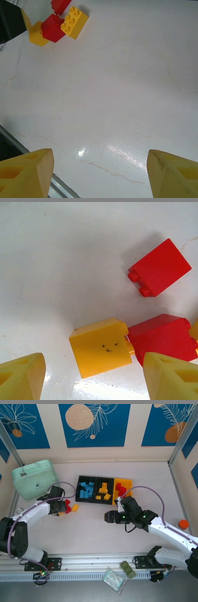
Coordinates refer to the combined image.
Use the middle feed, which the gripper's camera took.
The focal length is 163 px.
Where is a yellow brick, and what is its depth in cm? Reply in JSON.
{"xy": [101, 347], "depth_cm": 11.5}
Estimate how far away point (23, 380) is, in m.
0.07
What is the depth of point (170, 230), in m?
0.14
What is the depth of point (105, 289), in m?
0.15
